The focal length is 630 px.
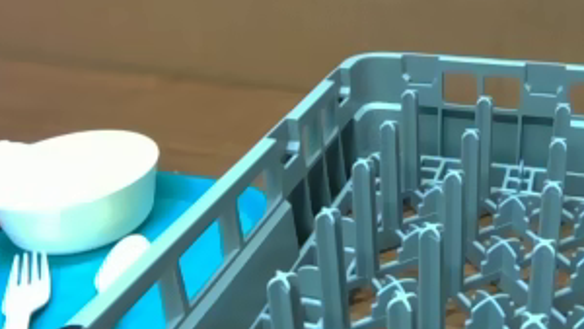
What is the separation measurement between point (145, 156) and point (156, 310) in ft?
0.465

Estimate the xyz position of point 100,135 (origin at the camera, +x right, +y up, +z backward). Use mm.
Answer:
(-149, 24, -532)

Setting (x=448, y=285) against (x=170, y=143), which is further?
(x=170, y=143)

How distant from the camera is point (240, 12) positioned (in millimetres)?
713

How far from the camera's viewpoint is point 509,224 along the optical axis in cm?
40.9

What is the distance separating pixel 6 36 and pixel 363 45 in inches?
21.09

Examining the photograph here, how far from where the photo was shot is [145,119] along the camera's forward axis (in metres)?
0.688

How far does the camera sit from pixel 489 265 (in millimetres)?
370

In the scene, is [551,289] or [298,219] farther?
[298,219]

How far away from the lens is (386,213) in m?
0.420

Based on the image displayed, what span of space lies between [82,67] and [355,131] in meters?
0.504

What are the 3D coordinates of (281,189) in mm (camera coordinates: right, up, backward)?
(-4, -14, -376)

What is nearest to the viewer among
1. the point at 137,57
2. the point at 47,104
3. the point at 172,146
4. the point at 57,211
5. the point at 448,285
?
the point at 448,285

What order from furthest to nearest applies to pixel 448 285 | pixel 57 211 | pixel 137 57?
pixel 137 57, pixel 57 211, pixel 448 285

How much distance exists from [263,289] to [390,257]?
0.311 feet

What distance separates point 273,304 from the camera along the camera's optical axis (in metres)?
0.273

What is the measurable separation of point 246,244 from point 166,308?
6.6 cm

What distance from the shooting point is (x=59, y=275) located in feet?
1.457

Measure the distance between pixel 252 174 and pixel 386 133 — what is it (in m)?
0.114

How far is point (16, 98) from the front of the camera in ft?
2.557

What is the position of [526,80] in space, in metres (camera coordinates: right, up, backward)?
(0.174, 0.062, -0.447)

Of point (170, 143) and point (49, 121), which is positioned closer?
point (170, 143)

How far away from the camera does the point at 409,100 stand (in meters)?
0.470
